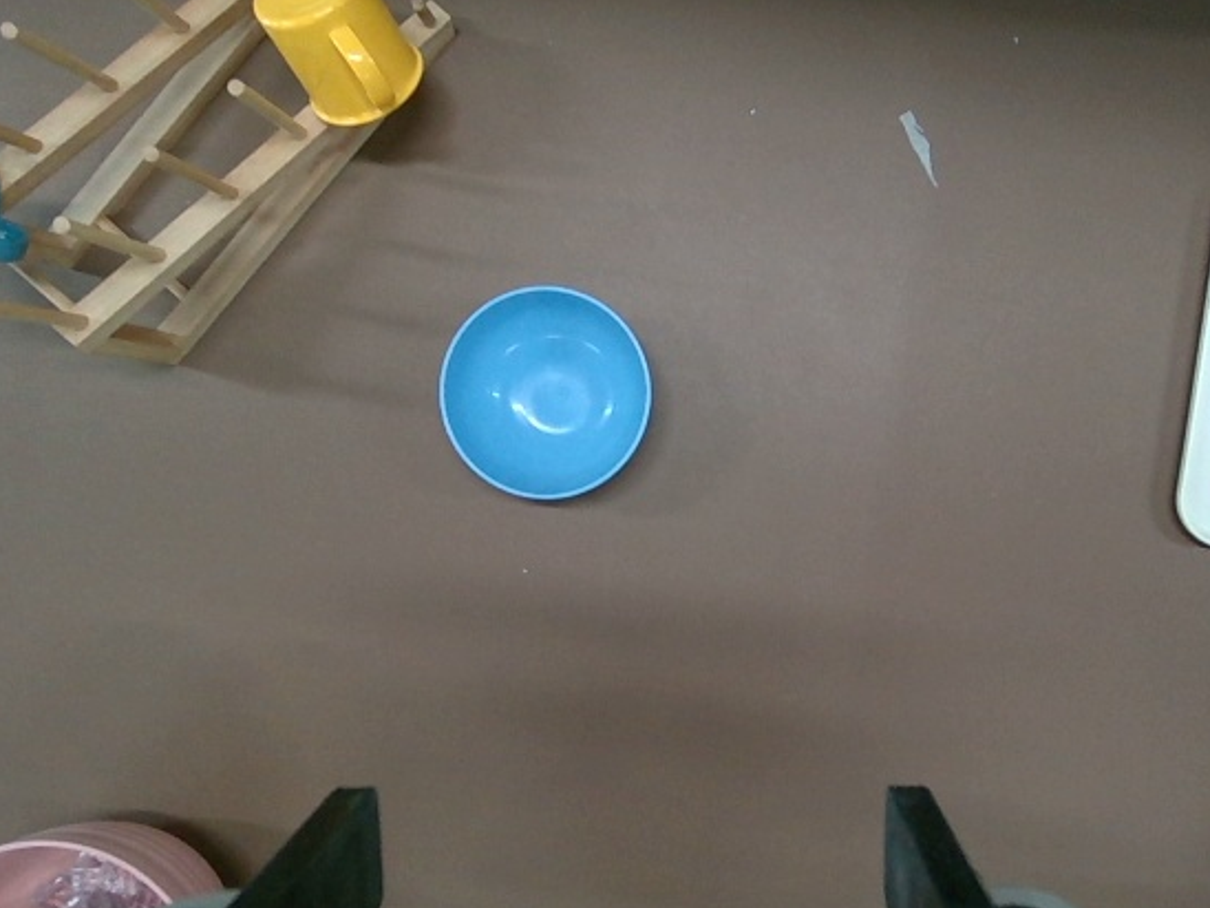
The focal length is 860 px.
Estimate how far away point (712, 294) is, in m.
0.584
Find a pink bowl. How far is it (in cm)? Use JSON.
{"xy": [12, 869], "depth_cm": 55.4}
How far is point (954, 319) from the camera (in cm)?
58.2
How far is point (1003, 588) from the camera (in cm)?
59.3
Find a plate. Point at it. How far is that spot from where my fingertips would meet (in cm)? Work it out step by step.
Where the fingertips would meet: at (635, 804), depth ≈ 16.4 cm
Plate: at (546, 383), depth ≈ 57.6 cm
Forward = object depth - fingertip depth = 57.6 - 16.4 = 41.2 cm
Right of the fingertips ≈ -8.6 cm
Down from the fingertips ≈ -12.8 cm
Total distance = √(forward² + right² + down²) = √(41.2² + (-8.6)² + (-12.8)²) = 44.0 cm
